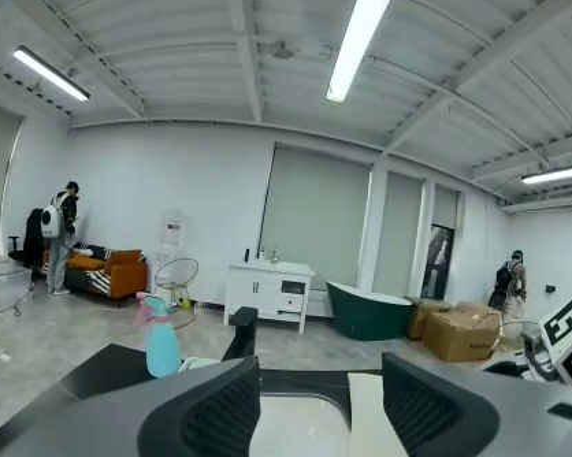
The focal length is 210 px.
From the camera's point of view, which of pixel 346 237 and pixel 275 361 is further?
pixel 346 237

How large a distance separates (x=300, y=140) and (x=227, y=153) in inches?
41.57

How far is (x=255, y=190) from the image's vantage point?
2.891m

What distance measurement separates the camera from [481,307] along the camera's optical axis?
1.853 metres

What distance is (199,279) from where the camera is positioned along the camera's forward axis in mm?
2756

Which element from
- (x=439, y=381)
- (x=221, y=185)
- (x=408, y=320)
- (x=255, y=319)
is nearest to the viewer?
(x=439, y=381)

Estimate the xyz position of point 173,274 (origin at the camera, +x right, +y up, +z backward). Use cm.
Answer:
(-146.9, -55.3, -251.0)

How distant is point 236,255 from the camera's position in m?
2.789

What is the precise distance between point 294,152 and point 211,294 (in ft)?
7.817

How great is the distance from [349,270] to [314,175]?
1.521 metres

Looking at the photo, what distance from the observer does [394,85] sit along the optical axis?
1780 millimetres

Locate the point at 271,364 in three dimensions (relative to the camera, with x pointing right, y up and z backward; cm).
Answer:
(-15.9, -117.9, -157.4)

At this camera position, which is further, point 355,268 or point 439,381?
point 355,268

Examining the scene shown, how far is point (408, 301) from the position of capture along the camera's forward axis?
2.324 meters

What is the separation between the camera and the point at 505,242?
109.23 inches

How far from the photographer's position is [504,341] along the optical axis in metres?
1.647

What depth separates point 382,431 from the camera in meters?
0.219

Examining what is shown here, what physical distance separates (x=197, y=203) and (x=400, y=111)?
287.4cm

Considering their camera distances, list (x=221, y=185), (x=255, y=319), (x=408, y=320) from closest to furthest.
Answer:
(x=255, y=319)
(x=408, y=320)
(x=221, y=185)

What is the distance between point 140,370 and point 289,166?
2.979 m

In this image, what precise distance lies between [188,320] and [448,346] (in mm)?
3023

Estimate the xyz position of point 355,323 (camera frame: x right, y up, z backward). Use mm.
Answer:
(805, -1128, -2178)

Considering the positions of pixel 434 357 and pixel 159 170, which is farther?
pixel 159 170
